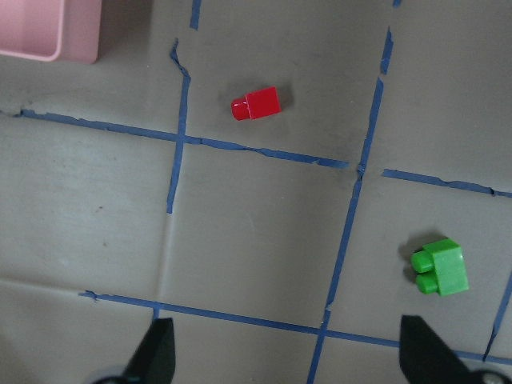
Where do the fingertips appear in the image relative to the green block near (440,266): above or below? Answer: below
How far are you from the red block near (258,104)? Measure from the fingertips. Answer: approx. 320 mm
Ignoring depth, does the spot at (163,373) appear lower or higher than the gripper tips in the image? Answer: lower
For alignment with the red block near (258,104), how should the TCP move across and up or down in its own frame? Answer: 12 mm to the left / 129 mm up
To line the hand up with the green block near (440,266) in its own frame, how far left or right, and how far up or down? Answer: 219 mm to the right / 71 mm down
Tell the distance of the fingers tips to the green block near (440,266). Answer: approx. 384 mm
